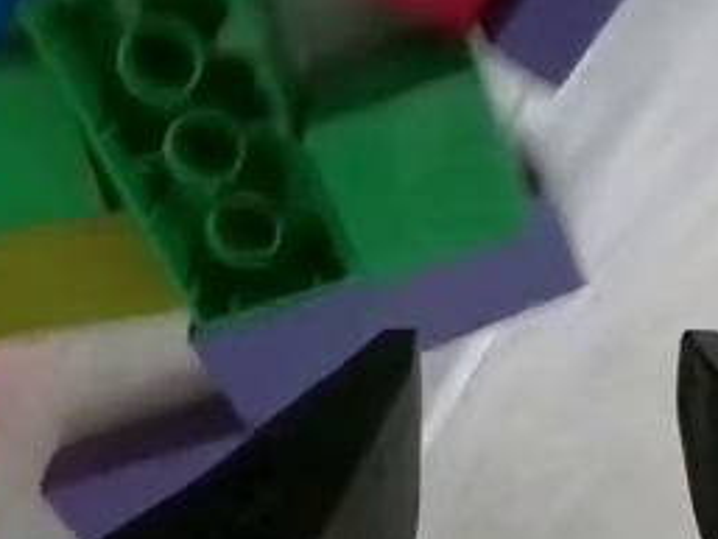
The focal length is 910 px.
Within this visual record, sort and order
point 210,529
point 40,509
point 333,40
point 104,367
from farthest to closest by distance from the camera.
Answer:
point 40,509, point 104,367, point 333,40, point 210,529

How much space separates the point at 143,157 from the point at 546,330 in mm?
94

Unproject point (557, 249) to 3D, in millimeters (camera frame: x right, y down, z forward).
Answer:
(38, -4, 169)

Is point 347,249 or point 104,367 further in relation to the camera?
point 104,367

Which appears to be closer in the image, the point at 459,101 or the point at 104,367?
the point at 459,101

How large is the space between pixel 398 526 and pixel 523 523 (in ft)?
0.487

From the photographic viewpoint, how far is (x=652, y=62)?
16.4cm

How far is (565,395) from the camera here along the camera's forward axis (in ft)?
0.674

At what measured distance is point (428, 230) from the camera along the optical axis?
0.149m

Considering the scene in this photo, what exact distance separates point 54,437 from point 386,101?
11.9cm

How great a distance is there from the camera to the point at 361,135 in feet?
0.459

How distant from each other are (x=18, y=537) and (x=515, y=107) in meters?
0.156

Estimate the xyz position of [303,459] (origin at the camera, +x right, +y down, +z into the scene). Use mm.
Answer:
(-4, 15, 74)

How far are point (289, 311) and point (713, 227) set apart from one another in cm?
8.9

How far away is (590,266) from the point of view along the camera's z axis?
18.7 cm

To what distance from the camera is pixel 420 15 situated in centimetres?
15.9

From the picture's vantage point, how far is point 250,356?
0.177 meters

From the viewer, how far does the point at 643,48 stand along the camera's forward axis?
163 mm

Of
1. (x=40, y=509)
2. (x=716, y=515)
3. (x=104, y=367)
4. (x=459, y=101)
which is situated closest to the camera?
(x=716, y=515)

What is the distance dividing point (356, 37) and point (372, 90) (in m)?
0.022

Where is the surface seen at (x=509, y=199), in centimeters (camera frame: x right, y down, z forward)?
(2.5, -1.2, 14.7)

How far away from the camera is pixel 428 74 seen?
14.0 centimetres

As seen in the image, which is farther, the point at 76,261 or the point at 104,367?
the point at 104,367
